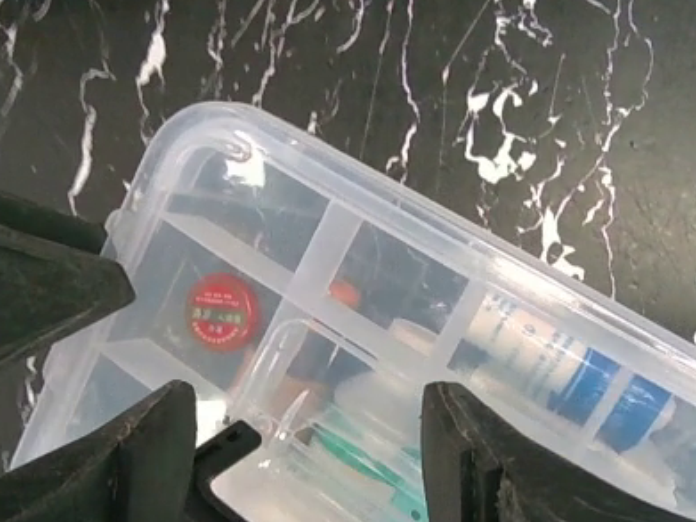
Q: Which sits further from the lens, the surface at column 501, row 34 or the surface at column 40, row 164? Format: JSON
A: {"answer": "surface at column 40, row 164"}
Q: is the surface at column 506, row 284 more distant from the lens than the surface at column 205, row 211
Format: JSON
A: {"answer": false}
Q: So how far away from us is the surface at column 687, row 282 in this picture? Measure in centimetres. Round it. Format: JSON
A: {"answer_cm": 28}
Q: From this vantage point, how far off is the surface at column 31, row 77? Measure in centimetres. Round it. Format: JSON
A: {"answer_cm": 41}
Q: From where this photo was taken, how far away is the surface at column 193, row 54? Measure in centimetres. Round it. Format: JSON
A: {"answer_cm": 37}
